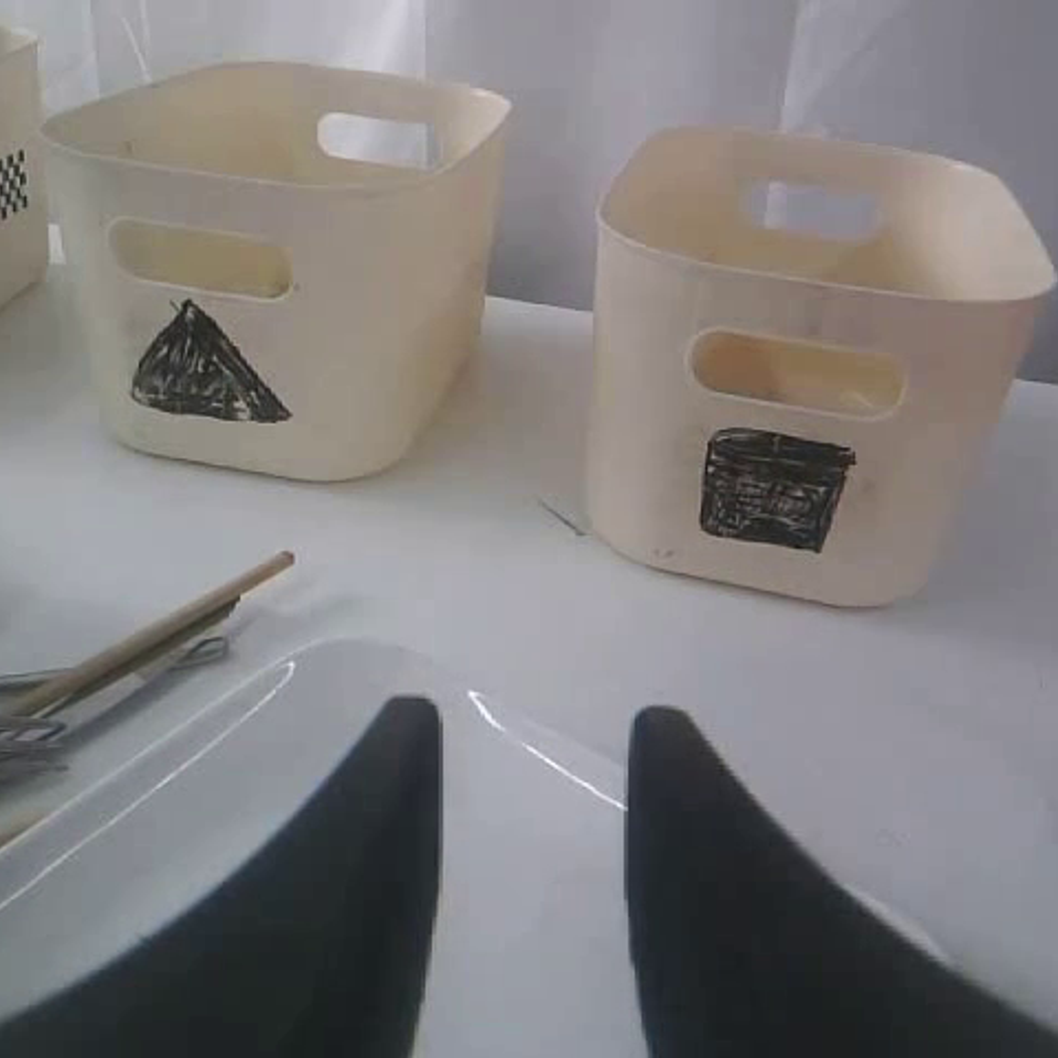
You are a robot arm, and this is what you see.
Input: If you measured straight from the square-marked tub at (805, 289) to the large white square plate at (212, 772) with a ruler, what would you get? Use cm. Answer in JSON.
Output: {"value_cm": 23.9}
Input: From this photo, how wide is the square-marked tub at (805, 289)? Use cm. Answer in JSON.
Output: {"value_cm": 14.6}
